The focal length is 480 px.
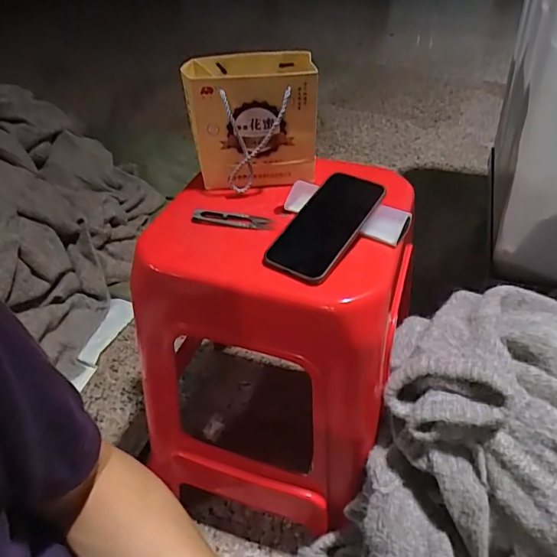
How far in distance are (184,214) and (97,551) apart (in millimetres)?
366

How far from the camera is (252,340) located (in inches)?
20.83

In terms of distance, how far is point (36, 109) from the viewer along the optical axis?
1.264m

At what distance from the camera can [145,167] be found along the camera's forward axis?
143.2 centimetres

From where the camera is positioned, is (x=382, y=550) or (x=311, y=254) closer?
(x=311, y=254)

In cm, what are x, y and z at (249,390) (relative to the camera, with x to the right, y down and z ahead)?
(-5.8, 22.8, 96.8)

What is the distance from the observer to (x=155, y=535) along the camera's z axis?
1.149 feet

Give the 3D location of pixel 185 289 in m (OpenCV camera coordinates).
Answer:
(-0.104, 0.012, 0.532)

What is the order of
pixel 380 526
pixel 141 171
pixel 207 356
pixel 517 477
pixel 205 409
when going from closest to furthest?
pixel 517 477
pixel 380 526
pixel 205 409
pixel 207 356
pixel 141 171

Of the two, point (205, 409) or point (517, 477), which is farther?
point (205, 409)

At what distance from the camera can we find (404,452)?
0.572 m

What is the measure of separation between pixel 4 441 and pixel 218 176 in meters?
0.428

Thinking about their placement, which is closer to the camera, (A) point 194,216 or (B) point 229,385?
(A) point 194,216

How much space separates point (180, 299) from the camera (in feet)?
1.785

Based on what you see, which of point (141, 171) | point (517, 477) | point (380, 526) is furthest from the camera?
point (141, 171)

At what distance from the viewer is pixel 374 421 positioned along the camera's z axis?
1.973ft

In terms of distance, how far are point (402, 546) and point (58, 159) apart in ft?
3.941

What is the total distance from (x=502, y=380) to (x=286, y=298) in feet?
0.808

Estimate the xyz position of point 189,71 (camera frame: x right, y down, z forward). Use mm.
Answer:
(-105, -243, 561)

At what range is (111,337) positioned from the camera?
42.36 inches

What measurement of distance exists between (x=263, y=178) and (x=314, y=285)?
198 mm

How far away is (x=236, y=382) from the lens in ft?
3.209

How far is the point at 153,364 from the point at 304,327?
24.5 cm
